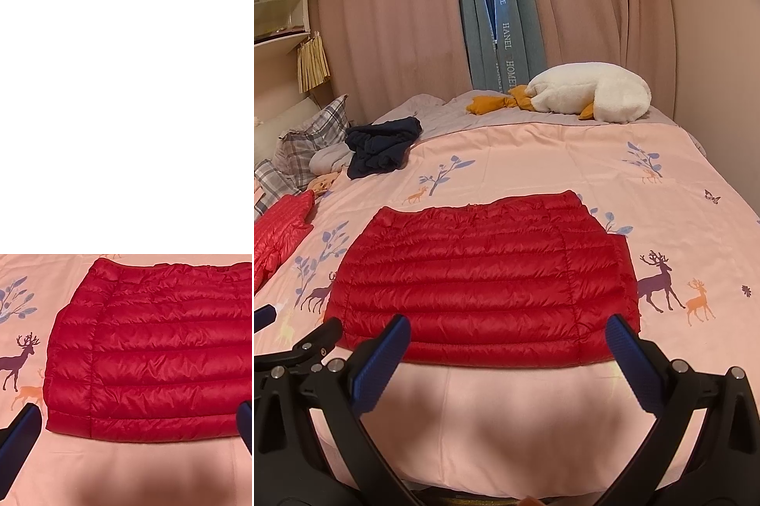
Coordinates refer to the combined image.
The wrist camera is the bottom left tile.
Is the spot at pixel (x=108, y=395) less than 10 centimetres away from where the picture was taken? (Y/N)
N

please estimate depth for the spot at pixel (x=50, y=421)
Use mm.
260 millimetres

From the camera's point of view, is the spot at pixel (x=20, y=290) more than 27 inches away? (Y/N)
N

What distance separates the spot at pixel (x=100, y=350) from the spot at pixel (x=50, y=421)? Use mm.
101 millimetres

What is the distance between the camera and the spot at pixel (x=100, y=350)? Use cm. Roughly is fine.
26 centimetres

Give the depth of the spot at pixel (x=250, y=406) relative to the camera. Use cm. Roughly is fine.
10 centimetres

